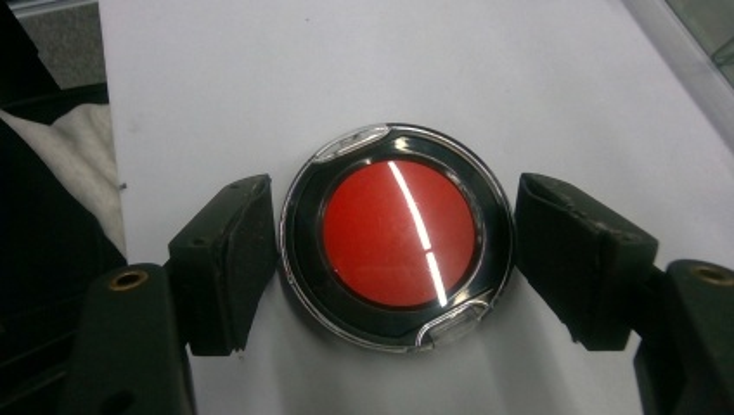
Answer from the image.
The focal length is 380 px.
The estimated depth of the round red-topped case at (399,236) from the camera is nine centimetres.
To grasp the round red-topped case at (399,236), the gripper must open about six centimetres.
